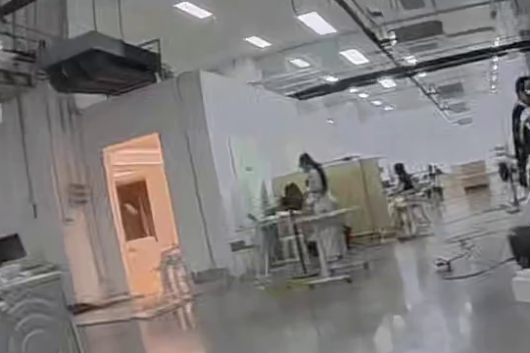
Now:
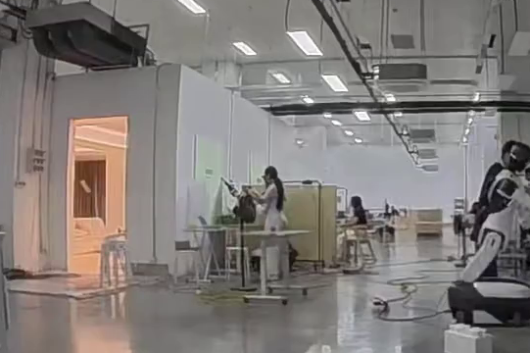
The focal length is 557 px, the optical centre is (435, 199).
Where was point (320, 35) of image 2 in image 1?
[330, 12]
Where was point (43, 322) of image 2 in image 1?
[117, 349]
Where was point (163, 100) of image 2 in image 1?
[188, 109]
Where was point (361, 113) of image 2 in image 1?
[386, 80]
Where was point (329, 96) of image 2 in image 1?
[351, 70]
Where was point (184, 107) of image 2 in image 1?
[211, 111]
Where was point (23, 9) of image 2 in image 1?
[31, 53]
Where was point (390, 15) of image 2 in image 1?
out of view
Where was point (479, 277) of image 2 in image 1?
out of view
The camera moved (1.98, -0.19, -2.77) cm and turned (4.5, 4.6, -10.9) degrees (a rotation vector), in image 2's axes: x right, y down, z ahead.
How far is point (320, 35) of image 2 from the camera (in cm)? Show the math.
In image 1: (330, 12)
Lens distortion: too large to triangulate
Depth by eye ~ 784.0 cm
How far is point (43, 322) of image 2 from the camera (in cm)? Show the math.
In image 1: (117, 349)
Lens distortion: too large to triangulate
Depth by eye ~ 406.9 cm
